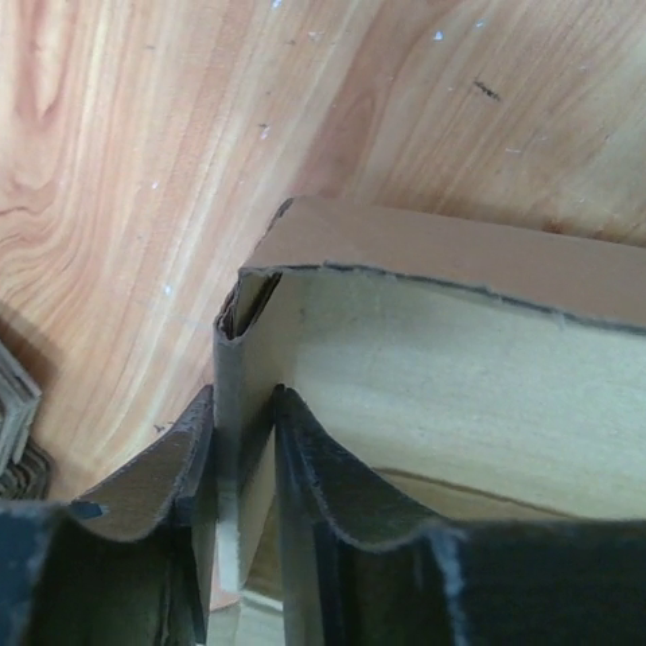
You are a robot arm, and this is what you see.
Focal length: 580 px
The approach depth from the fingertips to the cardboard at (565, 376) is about 0.7 cm.
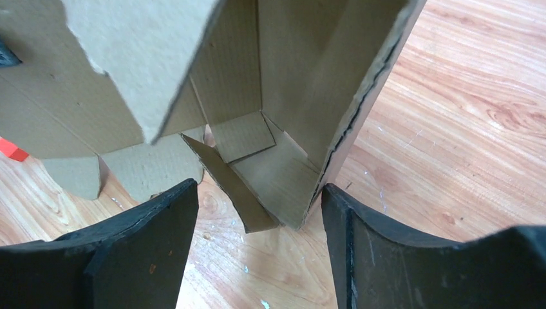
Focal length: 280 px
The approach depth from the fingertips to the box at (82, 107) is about 5.2 cm.
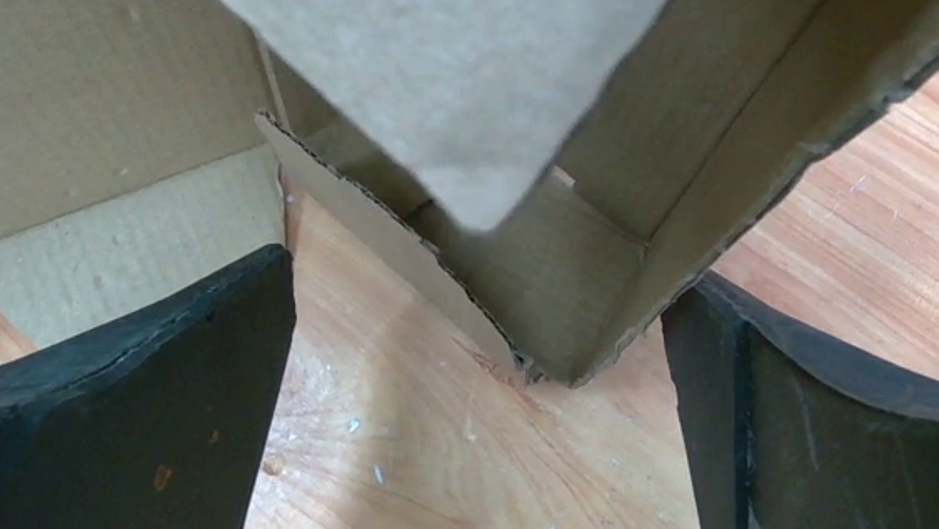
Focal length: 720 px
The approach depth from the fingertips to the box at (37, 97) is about 2.7 cm.
